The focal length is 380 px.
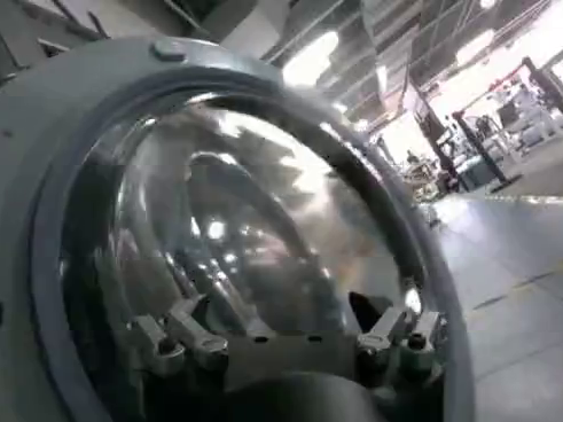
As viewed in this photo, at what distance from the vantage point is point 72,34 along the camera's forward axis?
0.551 metres

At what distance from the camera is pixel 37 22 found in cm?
49.8

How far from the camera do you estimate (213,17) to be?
477.3 centimetres

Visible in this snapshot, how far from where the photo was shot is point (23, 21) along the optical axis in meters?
0.470
